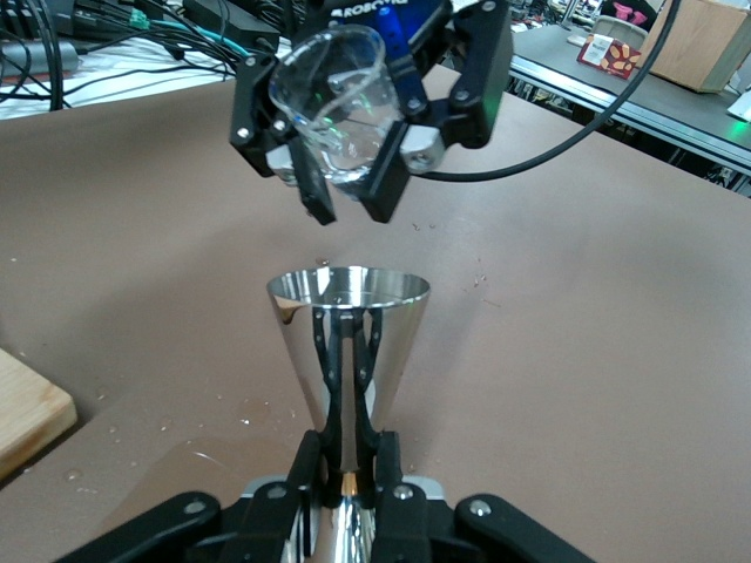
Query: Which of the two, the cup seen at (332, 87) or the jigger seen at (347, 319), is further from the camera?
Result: cup
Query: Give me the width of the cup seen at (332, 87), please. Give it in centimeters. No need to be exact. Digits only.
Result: 4
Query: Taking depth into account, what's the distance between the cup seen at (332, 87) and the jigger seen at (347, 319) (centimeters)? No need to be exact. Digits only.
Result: 13
